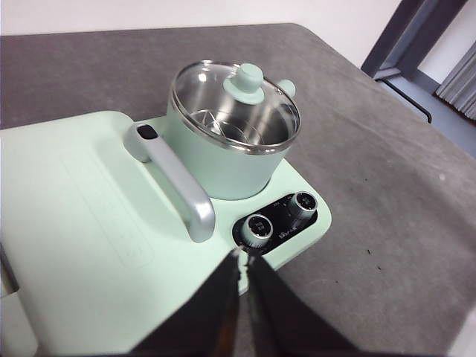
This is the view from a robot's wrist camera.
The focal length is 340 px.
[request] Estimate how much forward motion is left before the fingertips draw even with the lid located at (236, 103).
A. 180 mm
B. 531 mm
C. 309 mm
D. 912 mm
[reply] C
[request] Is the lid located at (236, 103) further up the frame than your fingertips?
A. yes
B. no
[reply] A
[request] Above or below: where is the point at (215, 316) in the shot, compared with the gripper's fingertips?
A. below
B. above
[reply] A
